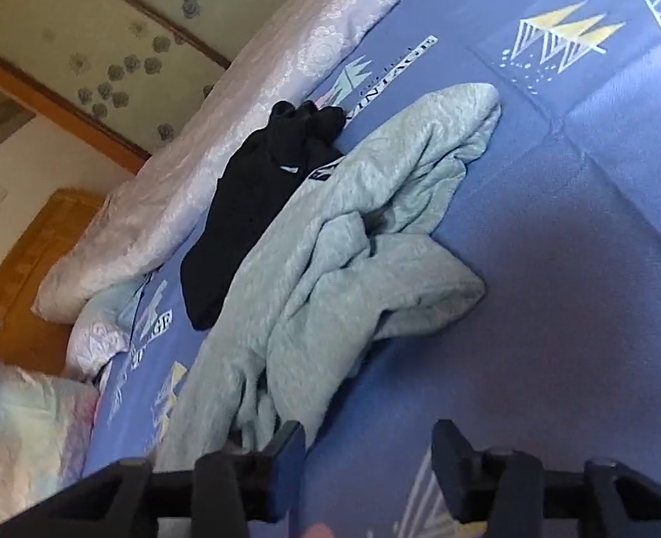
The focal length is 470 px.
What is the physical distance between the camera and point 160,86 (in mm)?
2134

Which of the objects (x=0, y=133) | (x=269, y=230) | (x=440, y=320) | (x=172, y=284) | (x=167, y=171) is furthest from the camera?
(x=0, y=133)

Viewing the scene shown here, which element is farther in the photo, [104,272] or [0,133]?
[0,133]

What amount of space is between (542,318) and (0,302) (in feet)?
5.188

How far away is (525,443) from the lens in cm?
17.2

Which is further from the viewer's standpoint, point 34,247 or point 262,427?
point 34,247

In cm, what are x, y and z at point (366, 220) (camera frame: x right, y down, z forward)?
(2.3, -3.2, 31.2)

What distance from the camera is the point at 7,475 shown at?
0.702 m

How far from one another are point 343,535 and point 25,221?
6.310ft

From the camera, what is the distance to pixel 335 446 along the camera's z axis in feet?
0.864

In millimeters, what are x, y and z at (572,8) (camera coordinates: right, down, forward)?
(203, -234, 333)

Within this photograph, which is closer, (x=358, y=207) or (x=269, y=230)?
(x=358, y=207)

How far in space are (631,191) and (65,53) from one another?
2541 mm

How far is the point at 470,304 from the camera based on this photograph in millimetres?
242

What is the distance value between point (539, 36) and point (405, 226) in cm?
22.0

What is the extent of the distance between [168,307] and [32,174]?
1.529 metres

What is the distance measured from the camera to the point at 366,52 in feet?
2.355

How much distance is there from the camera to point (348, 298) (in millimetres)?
254

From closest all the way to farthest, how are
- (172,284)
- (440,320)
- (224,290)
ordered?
(440,320) < (224,290) < (172,284)

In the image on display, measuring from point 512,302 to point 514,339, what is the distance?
0.86 inches

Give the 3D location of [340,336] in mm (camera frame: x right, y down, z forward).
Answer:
(5, 35, 246)

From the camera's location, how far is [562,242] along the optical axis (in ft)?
0.709

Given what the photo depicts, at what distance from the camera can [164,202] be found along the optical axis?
1.235 meters
